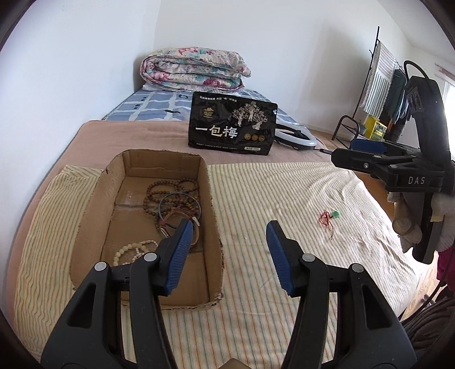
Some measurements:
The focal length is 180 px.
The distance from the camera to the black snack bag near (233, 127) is 455 millimetres.
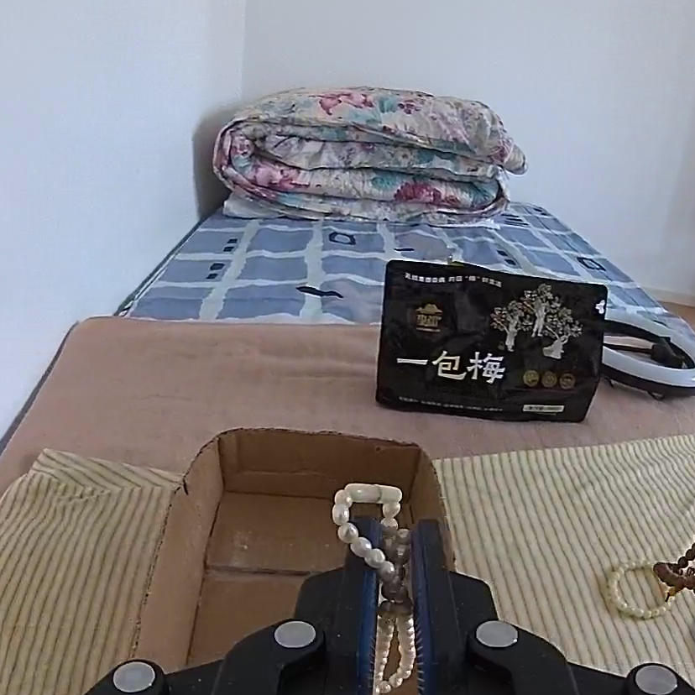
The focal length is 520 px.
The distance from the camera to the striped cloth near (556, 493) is 448 millimetres.
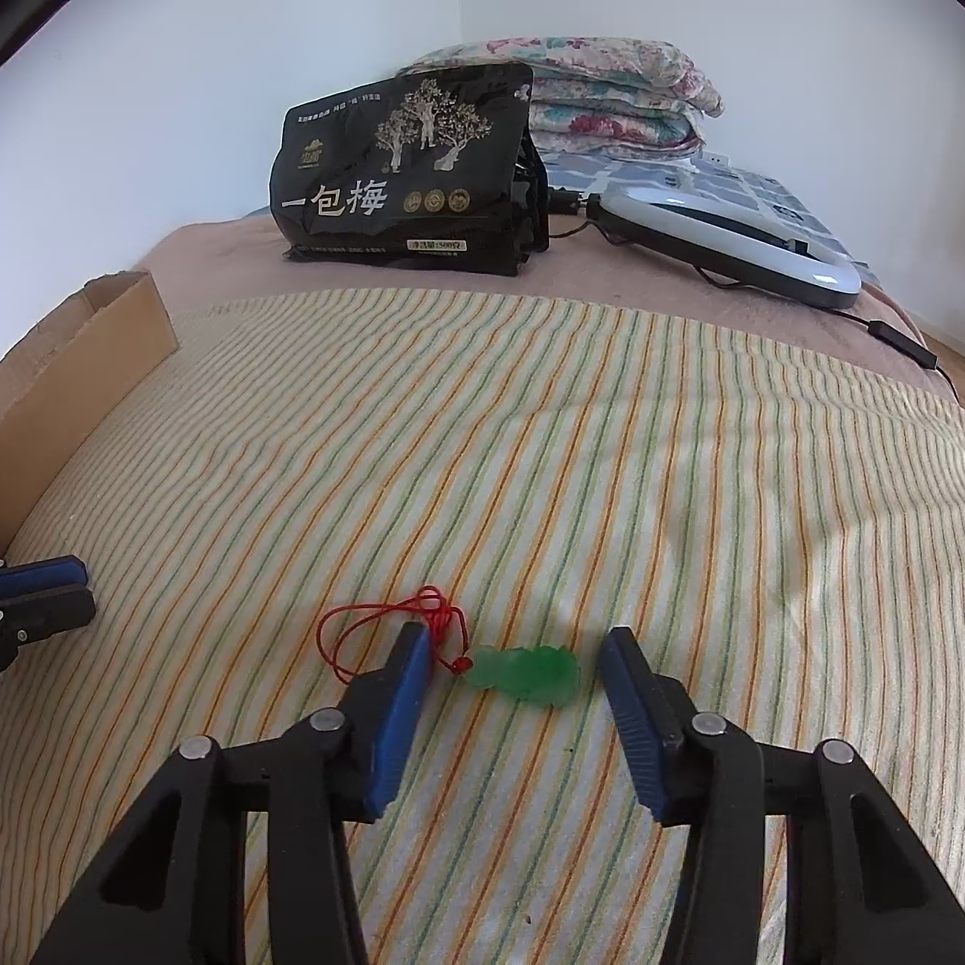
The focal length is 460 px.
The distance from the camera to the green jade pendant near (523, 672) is 116 millimetres.
